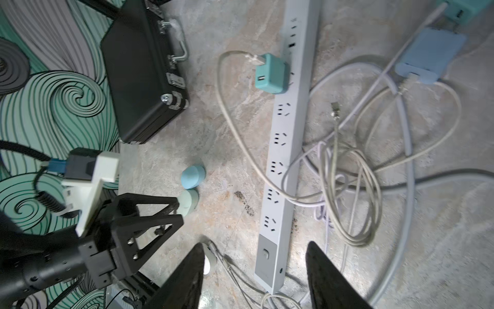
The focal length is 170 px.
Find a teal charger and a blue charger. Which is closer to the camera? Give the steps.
Teal charger: at (271, 74), depth ≈ 23.2 cm
Blue charger: at (430, 54), depth ≈ 19.7 cm
Comparison: 19.7 < 23.2
Answer: blue charger
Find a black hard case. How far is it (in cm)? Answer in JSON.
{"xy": [141, 72], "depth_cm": 39.6}
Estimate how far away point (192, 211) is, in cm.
38.7
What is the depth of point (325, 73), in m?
0.269
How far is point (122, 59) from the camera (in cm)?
43.4
